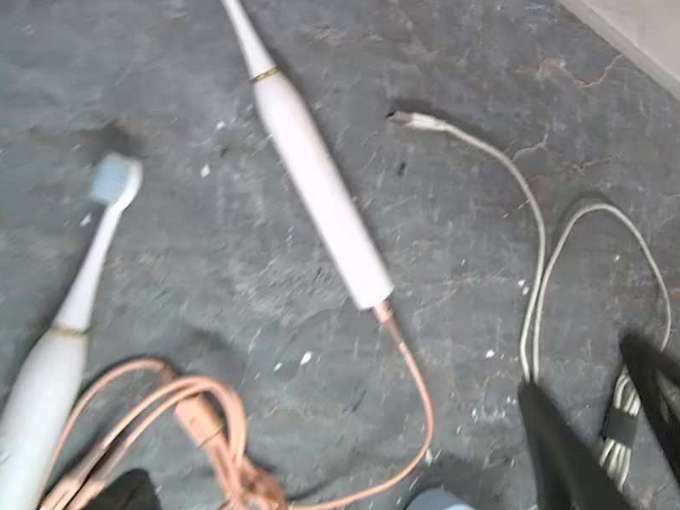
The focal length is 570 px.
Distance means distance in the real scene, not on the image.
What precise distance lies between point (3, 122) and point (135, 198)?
0.061 m

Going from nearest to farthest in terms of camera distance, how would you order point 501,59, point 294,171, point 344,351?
point 294,171 < point 344,351 < point 501,59

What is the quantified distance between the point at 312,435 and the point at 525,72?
276 mm

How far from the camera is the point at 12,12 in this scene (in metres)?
0.277

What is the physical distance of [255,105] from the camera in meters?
0.324

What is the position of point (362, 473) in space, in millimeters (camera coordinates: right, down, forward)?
(17, 122, 367)

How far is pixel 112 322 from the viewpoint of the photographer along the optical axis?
0.999 ft

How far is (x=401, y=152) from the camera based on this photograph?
36.3 cm

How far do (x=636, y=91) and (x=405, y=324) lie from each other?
29.1 cm

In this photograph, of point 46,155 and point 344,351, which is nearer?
point 46,155

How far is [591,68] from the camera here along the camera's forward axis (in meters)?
0.430

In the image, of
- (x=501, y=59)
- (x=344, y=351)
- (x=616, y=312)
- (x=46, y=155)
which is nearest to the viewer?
(x=46, y=155)

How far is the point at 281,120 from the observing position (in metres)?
0.310

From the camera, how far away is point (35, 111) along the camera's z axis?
28.4 centimetres

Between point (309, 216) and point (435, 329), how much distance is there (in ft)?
0.374

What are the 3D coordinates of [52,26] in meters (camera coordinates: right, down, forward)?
(-0.131, -0.101, 0.283)

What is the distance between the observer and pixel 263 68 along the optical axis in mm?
307

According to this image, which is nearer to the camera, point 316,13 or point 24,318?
point 24,318

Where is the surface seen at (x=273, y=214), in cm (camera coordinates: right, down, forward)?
(-3.5, -2.3, 33.3)

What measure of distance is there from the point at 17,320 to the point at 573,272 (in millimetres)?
357

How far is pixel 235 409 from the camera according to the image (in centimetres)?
30.7

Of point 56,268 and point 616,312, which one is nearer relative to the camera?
point 56,268

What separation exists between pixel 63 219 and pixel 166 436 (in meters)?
0.112
